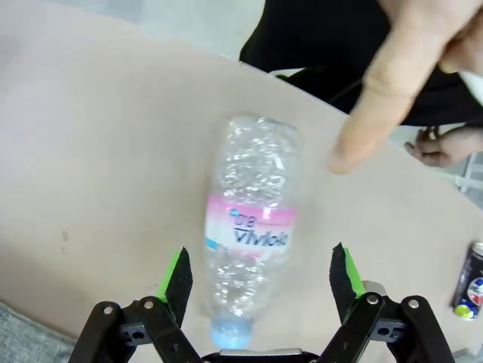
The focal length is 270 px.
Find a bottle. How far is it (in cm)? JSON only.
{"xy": [250, 209], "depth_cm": 16.4}
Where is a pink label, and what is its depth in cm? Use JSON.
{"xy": [255, 232], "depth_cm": 16.3}
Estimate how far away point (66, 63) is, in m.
0.162
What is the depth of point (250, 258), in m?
0.167
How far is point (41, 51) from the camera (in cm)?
15.3
